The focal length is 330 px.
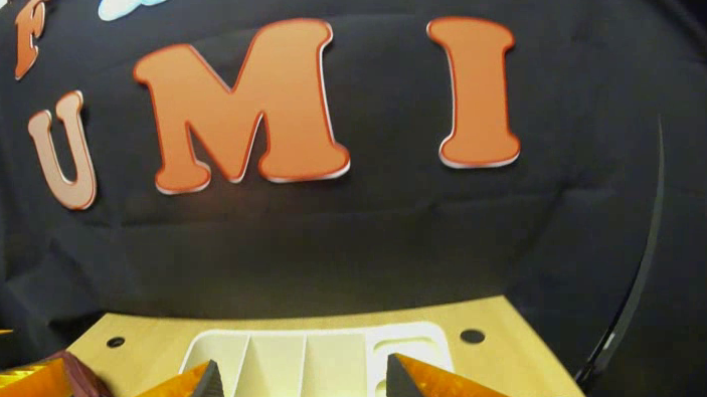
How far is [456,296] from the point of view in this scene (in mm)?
689

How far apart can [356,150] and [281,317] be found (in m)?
0.451

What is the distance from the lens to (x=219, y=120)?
48.0 cm

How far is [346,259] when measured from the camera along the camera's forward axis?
1.997 ft

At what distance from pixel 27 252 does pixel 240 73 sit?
2.486 ft

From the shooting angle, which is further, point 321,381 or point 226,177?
point 226,177

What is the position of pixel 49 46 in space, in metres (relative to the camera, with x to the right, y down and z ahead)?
(-0.633, -0.428, 0.394)

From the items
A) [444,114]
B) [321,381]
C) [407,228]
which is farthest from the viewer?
[407,228]

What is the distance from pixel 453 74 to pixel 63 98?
29.42 inches

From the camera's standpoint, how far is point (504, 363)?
0.507m

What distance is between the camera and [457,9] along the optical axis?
1.421 ft

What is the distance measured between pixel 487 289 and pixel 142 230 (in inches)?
30.51

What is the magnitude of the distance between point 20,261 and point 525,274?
1296 mm

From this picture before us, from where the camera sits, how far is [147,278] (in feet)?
1.979

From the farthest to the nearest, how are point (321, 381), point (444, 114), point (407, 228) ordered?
point (407, 228) > point (444, 114) > point (321, 381)

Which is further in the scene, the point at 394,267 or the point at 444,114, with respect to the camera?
the point at 394,267

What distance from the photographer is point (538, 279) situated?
66.8cm

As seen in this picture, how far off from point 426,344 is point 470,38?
51.8 centimetres

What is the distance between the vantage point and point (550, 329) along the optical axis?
0.686 metres

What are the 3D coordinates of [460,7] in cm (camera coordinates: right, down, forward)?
(19.9, -36.5, 43.2)

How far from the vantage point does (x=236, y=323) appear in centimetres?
67.2

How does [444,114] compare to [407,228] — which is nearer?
[444,114]

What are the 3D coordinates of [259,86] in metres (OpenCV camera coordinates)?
(-0.137, -0.201, 0.464)
